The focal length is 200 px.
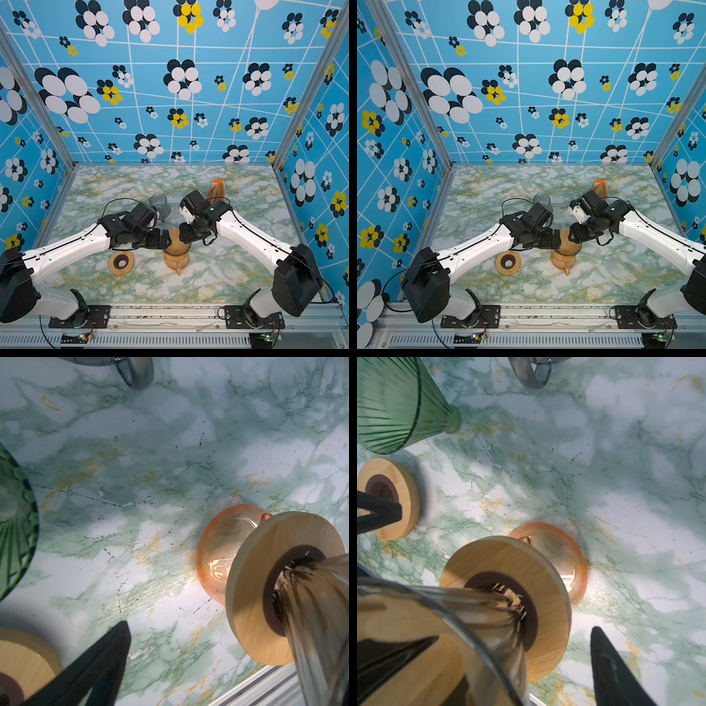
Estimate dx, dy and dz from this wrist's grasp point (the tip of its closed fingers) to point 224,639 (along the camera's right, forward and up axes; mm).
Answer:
(39, 140, -75)

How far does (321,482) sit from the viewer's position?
0.719 feet

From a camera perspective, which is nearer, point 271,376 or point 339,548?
point 339,548

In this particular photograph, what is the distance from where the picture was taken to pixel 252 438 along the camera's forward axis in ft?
0.64

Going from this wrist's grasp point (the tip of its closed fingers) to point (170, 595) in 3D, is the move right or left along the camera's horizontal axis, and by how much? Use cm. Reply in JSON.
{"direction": "left", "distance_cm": 2.5}

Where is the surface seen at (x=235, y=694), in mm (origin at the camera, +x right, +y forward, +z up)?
(80, 252, -195)

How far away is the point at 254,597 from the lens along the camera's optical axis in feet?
0.37

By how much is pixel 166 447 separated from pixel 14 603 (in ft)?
0.55

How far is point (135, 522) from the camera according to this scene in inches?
7.62

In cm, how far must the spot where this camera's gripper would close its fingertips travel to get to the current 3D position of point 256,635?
3.9

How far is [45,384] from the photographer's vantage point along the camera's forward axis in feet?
0.54

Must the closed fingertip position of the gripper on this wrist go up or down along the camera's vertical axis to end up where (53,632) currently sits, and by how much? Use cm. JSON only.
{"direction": "down", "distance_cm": 3.3}

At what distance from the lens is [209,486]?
19.7cm

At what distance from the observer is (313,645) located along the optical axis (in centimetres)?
7.2

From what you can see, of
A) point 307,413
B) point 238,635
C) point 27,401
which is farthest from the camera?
point 307,413

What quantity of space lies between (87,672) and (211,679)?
0.699ft

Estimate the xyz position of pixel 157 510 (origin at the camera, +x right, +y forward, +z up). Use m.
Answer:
(-0.014, 0.194, 0.020)

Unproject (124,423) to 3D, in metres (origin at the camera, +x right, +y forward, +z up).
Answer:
(-0.041, 0.177, 0.086)

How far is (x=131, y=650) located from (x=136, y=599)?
1.94 inches

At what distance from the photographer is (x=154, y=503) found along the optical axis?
0.632 ft

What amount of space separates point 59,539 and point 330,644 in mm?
194

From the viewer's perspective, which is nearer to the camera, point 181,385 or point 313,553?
point 313,553

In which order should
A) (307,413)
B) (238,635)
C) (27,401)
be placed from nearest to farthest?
(238,635) → (27,401) → (307,413)

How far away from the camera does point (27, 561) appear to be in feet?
0.36

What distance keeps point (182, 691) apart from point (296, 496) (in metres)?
0.25

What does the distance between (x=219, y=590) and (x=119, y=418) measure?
0.598 feet

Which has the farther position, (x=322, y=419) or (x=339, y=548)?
(x=322, y=419)
